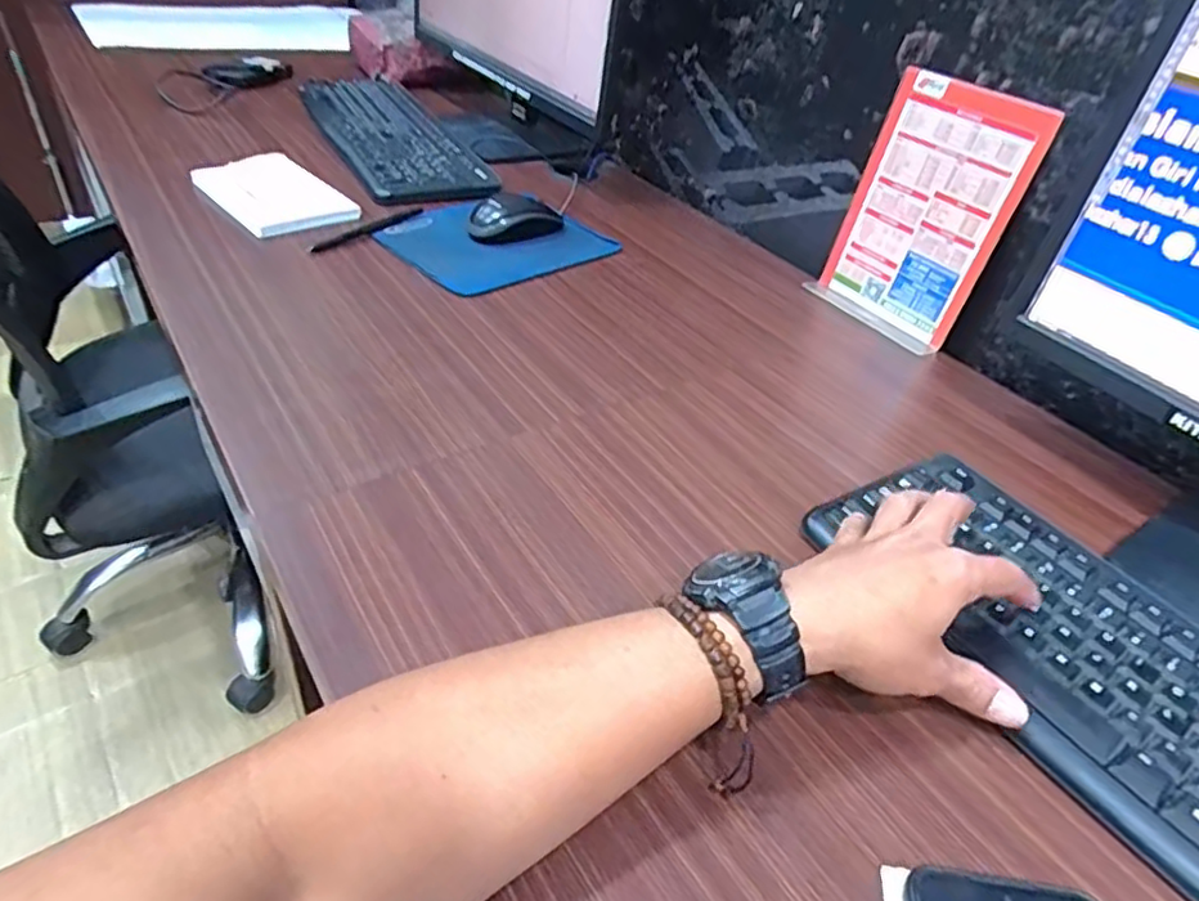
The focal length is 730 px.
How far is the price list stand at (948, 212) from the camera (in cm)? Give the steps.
Opposite edges: (987, 89), (868, 327)
Real span ≈ 24.6 cm
Span in pixels = √((987 - 868)² + (327 - 89)²) = 266 px
Distance from the camera = focal length × real span / span in pixels = 730 × 24.6 / 266 = 67.5 cm
